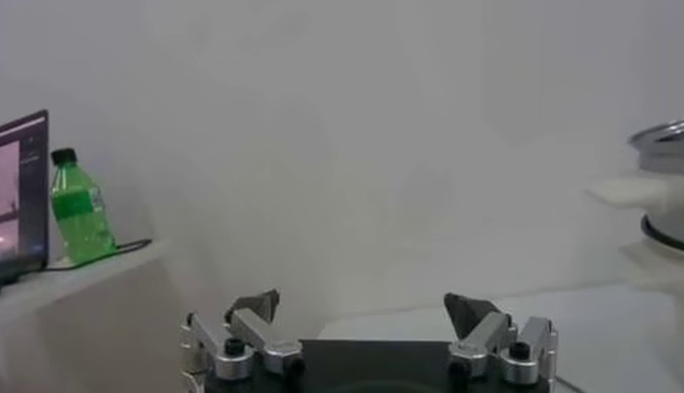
Q: Estimate the distance from the camera to point <179, 141>. I need it in inches. Tell me briefly.
A: 31.3 inches.
Q: Point <633, 163>: less than 40 inches from camera?
A: yes
Q: Find the distance between the green bottle located at <79, 208> and the camera. I need it in inches. Tell me briefly.
A: Close to 24.3 inches.
Q: Which is farther from the spot the photo was taken from, point <666, 138> or point <380, 95>? Answer in a sentence.
A: I think point <380, 95>.
